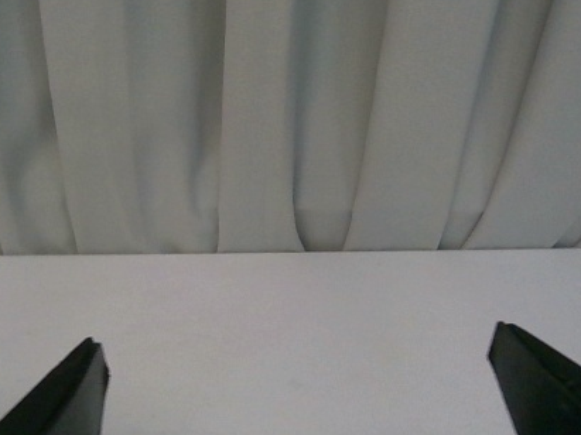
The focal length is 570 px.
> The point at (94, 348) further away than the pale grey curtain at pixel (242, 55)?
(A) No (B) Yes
A
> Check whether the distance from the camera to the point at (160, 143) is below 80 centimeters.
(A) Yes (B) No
A
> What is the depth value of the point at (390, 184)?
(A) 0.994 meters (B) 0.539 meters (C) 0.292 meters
B
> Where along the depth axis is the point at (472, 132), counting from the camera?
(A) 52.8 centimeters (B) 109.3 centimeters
A
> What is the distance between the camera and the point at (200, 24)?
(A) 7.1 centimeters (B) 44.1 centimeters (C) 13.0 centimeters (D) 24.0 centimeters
B
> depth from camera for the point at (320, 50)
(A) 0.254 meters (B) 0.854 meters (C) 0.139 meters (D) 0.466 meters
D
